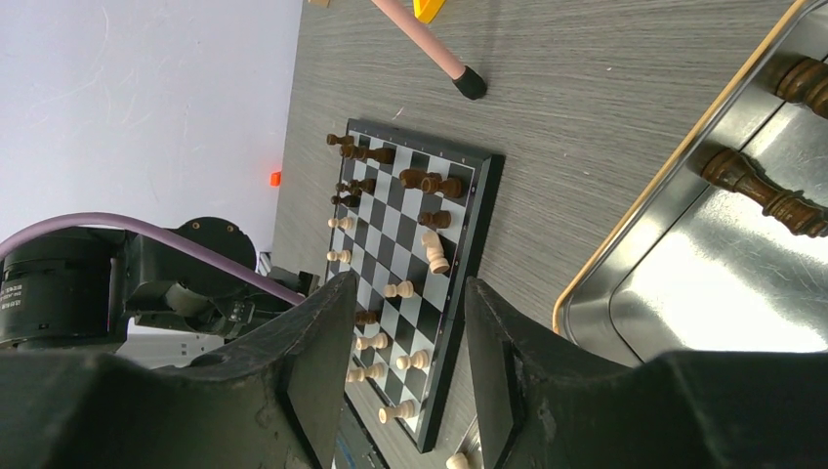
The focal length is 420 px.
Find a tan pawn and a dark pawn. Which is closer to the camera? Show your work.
Tan pawn: at (403, 410), depth ≈ 40.3 cm
Dark pawn: at (435, 220), depth ≈ 36.4 cm
Comparison: 36.4 < 40.3
Closer to the camera: dark pawn
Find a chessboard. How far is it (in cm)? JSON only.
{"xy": [421, 324], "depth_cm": 39.7}
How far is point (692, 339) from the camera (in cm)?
21.6
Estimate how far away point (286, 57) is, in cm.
84.4
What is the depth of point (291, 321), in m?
0.098
